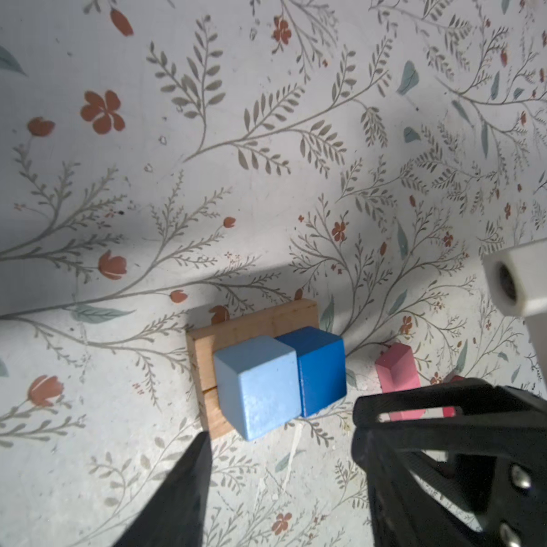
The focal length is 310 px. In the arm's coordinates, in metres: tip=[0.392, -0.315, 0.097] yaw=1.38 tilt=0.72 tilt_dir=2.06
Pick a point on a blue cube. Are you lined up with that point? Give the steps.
Blue cube: pixel (255, 367)
Spot straight below the gripper: (222, 394)
Offset right in the image ≈ 0.010 m
Offset up in the image ≈ 0.012 m
Image right, in the arm's axes = (cos(yaw), sin(yaw)) = (cos(1.38), sin(1.38)) = (0.190, 0.982)
Image up, in the arm's axes = (-sin(yaw), cos(yaw)) = (-0.982, 0.190)
Move = offset right × image right + offset up × image up = 0.010 × (0.190, 0.982) + 0.012 × (-0.982, 0.190) = (-0.010, 0.012) m
New position = tip + move = (0.392, -0.315) + (-0.010, 0.012) = (0.382, -0.303) m
Distance to move = √((-0.010)² + 0.012²) = 0.016 m
Lined up (within 0.02 m)? 0.016 < 0.02, so yes
